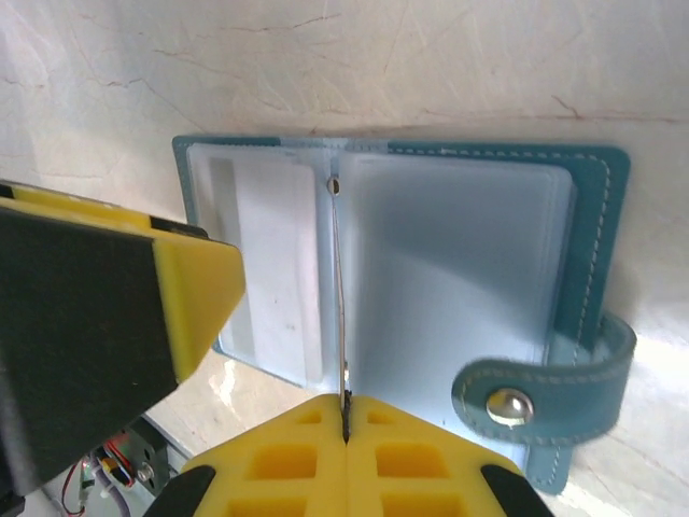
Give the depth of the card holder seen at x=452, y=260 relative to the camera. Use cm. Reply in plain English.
In this image, the depth of the card holder seen at x=452, y=260 is roughly 11.6 centimeters.
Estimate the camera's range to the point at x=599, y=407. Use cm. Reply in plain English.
In camera coordinates, the point at x=599, y=407 has a depth of 9.1 centimeters.
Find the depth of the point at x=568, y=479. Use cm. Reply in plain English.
In camera coordinates, the point at x=568, y=479 has a depth of 13.0 centimeters.
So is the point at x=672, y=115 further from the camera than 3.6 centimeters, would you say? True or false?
true
